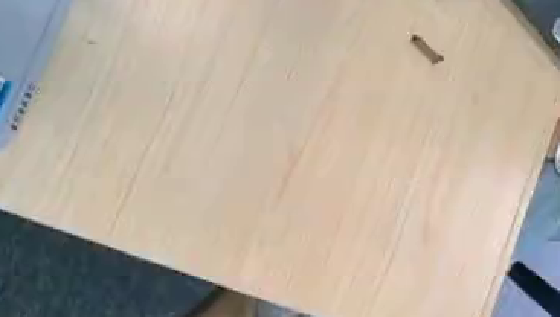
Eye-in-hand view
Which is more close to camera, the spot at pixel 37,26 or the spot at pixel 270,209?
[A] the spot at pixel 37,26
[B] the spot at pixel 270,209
[A] the spot at pixel 37,26
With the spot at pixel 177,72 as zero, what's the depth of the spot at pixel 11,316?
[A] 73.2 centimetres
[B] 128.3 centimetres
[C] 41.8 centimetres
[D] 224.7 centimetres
[A] 73.2 centimetres
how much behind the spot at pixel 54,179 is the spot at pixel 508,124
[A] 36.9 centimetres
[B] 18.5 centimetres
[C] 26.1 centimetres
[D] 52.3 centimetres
[C] 26.1 centimetres
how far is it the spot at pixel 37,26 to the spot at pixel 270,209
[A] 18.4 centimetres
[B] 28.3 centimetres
[A] 18.4 centimetres
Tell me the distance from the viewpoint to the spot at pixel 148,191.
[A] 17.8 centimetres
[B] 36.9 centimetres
[B] 36.9 centimetres
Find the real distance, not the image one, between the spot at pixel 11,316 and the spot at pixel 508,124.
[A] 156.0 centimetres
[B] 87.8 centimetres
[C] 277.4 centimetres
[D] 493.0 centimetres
[B] 87.8 centimetres
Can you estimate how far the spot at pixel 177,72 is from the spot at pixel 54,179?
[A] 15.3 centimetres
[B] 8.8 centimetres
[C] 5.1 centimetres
[B] 8.8 centimetres
